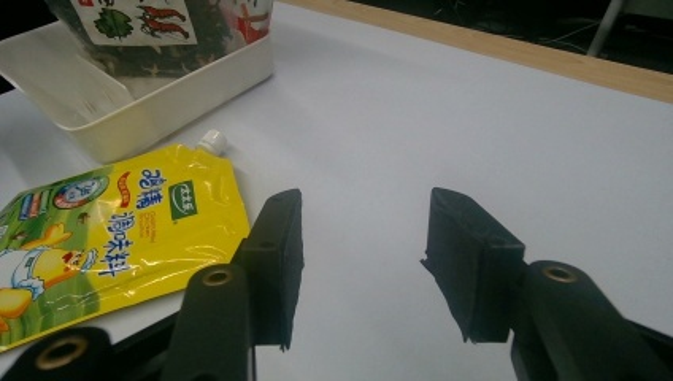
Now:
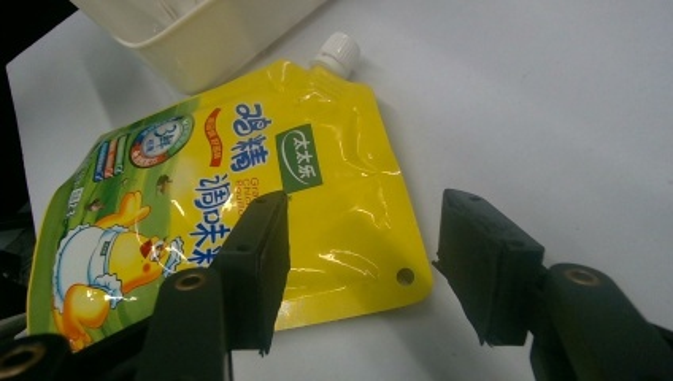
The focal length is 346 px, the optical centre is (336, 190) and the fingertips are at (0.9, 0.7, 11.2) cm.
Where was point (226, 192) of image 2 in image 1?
[131, 221]
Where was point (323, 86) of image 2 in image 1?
[202, 159]
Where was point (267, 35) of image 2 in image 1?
[167, 129]
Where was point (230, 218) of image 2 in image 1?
[133, 236]
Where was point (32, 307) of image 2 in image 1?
out of view
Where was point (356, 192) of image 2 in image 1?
[217, 216]
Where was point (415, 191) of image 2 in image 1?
[252, 216]
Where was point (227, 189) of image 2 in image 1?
[132, 220]
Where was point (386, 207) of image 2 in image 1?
[234, 223]
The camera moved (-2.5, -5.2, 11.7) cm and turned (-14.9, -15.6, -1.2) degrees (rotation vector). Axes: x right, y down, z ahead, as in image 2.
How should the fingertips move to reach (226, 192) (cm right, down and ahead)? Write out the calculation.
Match in image 1: (131, 221)
Lens distortion: small
With the camera's turn undone = (131, 221) rotated by (14.9, 15.6, 1.2) degrees = (242, 128)
Parallax in y = 128 - 192 = -64 px
Pixels from centre = 128 - 190 = -62 px
Depth = (focal length * move down - pixels from centre * move ahead) / parallax = (346 * (-5.2) - (-62) * 11.7) / (-64) = (-1799.2 - (-725.4)) / (-64) = -1073.8 / (-64) = 16.8 cm
Right of the camera = (x - centre x) * depth / focal length = (226 - 336) * 16.8 / 346 = -5.3 cm
Down from the camera = (y - centre y) * depth / focal length = (192 - 190) * 16.8 / 346 = 0.1 cm
Offset = (right, down, depth) - fingertips = (-5.3, 0.1, 16.8) - (0.9, 0.7, 11.2) = (-6.2, -0.6, 5.6) cm
Between the fingers? no
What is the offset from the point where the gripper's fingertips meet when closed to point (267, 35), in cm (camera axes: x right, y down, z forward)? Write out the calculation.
Match in image 1: (167, 129)
Lens distortion: small
With the camera's turn undone = (167, 129) rotated by (14.9, 15.6, 1.2) degrees = (266, 37)
Parallax in y = 37 - 35 = 2 px, too small to triangulate
Depth ≈ 21.9 cm
Right of the camera = (x - centre x) * depth / focal length = (267 - 336) * 21.9 / 346 = -4.4 cm
Down from the camera = (y - centre y) * depth / focal length = (35 - 190) * 21.9 / 346 = -9.8 cm
Offset = (right, down, depth) - fingertips = (-4.4, -9.8, 21.9) - (0.9, 0.7, 11.2) = (-5.3, -10.5, 10.7) cm
Between the fingers? no
